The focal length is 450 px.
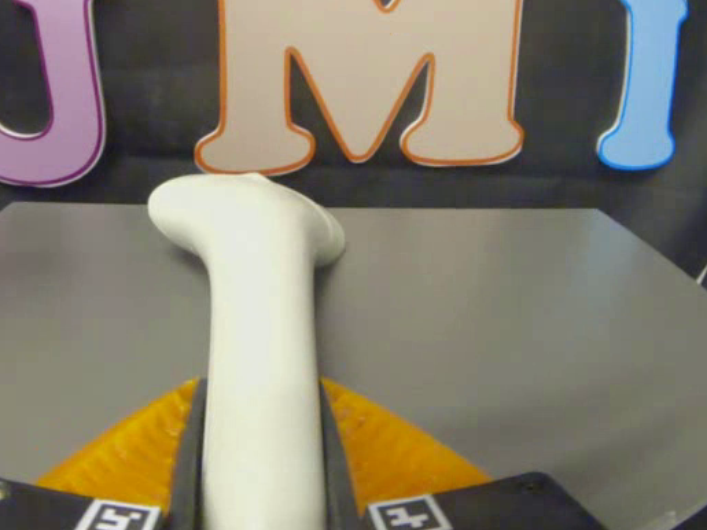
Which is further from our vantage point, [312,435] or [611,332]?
[611,332]

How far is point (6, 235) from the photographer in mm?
261

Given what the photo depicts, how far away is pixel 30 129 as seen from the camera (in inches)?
14.74

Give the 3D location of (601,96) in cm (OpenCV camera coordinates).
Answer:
(31.1, -21.4, 44.8)

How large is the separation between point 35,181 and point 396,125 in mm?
413

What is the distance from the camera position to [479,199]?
51.5 centimetres

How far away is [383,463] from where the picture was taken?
104 mm

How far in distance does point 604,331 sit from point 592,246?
5.05 inches

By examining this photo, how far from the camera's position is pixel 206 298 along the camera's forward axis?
239 mm

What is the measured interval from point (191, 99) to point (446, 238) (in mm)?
285

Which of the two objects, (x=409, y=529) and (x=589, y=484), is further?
(x=589, y=484)

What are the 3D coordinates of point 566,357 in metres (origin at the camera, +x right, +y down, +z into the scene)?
(0.104, 0.053, 0.197)

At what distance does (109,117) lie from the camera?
0.383 m

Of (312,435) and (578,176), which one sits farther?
(578,176)

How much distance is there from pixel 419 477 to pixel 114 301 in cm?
19.4

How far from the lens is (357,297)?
0.772 ft

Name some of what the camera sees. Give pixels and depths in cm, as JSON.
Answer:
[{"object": "garment steamer", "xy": [258, 363], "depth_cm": 14.1}]

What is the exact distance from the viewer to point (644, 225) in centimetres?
56.5
